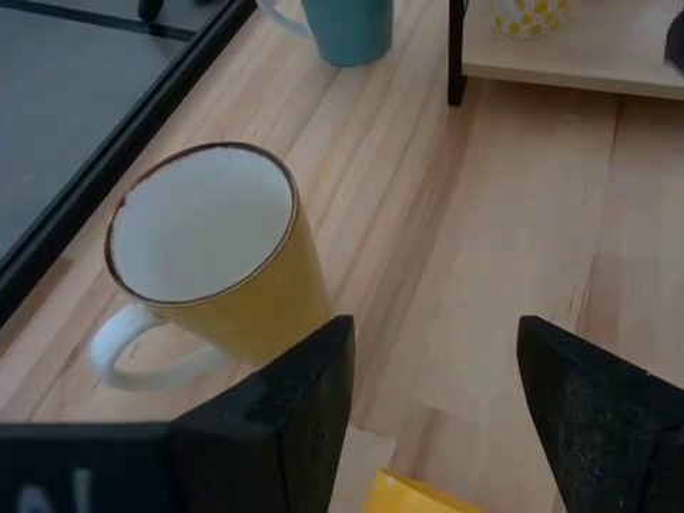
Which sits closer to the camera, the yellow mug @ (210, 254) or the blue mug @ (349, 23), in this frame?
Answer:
The yellow mug.
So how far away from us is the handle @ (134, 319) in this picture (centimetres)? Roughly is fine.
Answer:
21 cm.
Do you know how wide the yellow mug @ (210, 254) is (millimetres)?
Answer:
89 mm.
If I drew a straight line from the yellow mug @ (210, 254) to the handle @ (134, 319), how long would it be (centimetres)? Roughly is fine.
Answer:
5 cm.
